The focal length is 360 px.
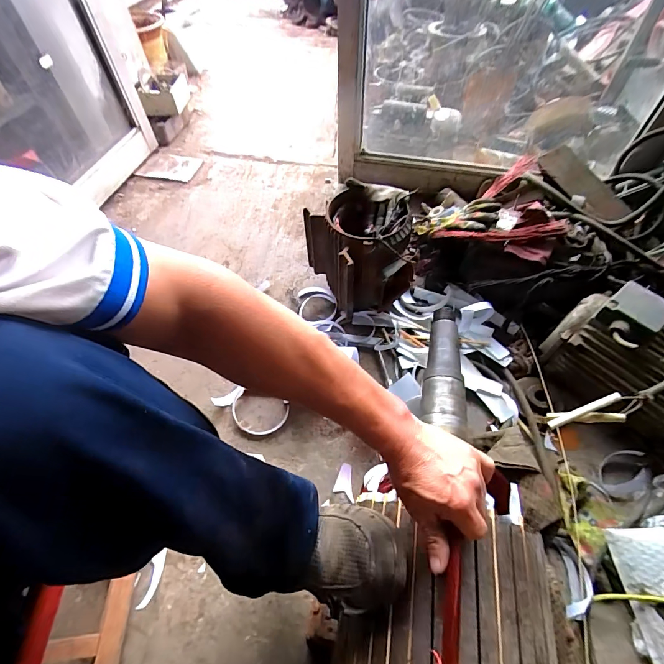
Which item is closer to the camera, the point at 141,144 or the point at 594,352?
the point at 594,352

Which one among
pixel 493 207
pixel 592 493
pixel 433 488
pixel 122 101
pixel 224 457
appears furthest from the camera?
pixel 122 101

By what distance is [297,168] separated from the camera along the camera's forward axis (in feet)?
3.888

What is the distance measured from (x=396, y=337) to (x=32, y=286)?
0.679 metres

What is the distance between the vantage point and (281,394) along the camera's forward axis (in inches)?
13.31

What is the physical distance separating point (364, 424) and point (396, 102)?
1034 millimetres

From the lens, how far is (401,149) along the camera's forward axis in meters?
1.062

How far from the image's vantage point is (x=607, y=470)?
0.667 meters

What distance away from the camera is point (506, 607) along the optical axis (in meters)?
0.355

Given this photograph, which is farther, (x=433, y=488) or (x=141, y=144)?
(x=141, y=144)

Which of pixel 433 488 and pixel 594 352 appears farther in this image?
pixel 594 352

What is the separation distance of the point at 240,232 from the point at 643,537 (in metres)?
1.081

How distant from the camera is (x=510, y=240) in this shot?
0.730m

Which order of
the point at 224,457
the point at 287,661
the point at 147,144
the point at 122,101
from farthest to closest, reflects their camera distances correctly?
the point at 147,144 → the point at 122,101 → the point at 287,661 → the point at 224,457

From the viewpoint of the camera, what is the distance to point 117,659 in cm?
50.6

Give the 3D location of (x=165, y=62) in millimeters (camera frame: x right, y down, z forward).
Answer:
(-702, -1137, 1512)

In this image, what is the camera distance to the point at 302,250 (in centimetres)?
99.8

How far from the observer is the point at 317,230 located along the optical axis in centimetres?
76.3

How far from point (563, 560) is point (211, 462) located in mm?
626

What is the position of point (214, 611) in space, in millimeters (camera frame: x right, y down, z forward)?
(-181, 430, 551)

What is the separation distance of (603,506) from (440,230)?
1.987 feet

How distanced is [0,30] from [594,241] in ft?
4.706

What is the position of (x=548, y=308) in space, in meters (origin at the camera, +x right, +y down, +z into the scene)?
(0.461, -0.050, 0.763)
